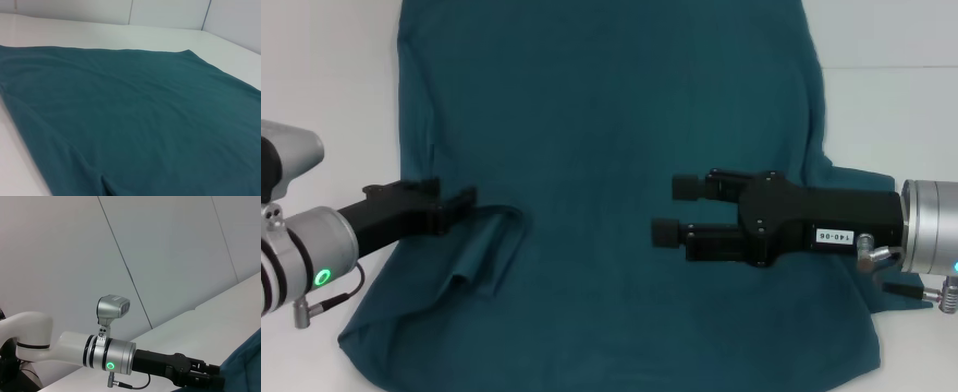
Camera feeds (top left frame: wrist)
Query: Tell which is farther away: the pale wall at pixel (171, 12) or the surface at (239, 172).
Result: pale wall at pixel (171, 12)
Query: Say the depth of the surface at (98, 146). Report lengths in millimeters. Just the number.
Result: 298
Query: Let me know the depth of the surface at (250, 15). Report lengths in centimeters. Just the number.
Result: 94.7
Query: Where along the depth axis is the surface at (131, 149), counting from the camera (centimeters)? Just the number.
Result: 30.4
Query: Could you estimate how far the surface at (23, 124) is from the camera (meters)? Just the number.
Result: 0.310
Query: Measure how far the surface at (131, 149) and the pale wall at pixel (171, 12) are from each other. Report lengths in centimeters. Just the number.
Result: 84.9
